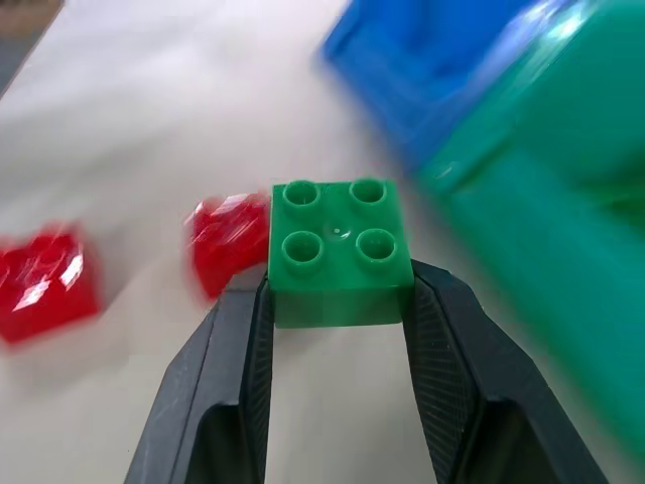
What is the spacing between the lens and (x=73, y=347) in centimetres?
13.6

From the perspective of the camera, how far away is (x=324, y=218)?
3.71 inches

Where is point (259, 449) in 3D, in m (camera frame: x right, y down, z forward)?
(-0.010, 0.036, 0.068)

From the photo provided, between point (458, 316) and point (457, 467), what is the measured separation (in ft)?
0.079

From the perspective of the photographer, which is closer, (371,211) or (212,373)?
(212,373)

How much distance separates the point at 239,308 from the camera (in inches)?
2.91

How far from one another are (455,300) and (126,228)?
0.150 meters

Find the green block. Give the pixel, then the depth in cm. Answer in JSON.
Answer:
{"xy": [340, 251], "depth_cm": 8.9}

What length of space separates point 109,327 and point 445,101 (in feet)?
0.479

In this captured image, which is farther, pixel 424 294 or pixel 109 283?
pixel 109 283

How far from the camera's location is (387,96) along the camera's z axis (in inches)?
6.95

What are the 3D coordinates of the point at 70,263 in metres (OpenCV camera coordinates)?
(-0.086, 0.008, 0.139)

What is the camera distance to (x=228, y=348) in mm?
65

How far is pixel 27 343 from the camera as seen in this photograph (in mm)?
136

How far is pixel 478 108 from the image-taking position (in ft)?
0.422

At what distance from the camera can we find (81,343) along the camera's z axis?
13.7 centimetres

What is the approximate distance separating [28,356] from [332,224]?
0.389ft
